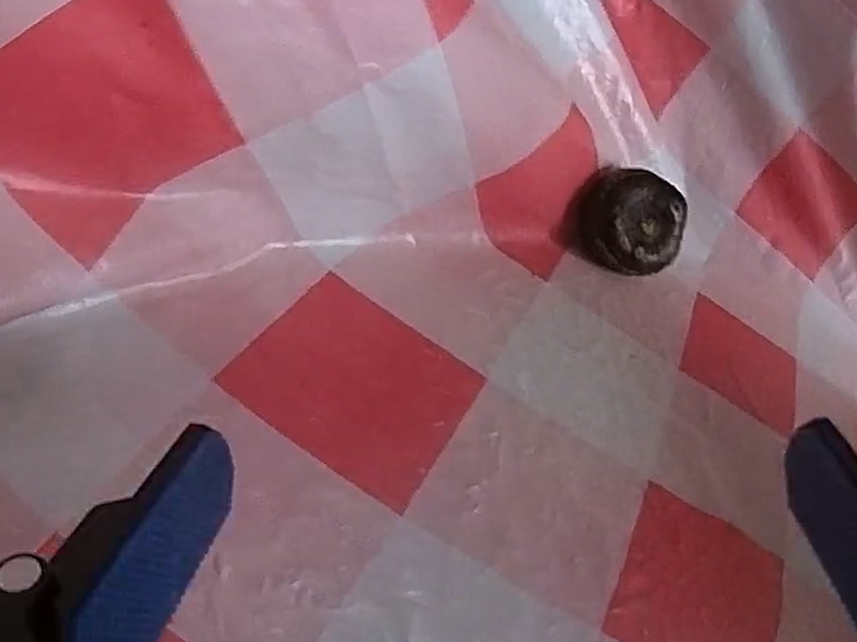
After a horizontal flip (left swapped with right), which half of the image would the small dark brown round fruit at (x=629, y=218) be in, left or right?
A. right B. left
Answer:
B
After exchanging the two side halves of this picture, would the right half contain the small dark brown round fruit at (x=629, y=218)?
A. yes B. no
Answer:
B
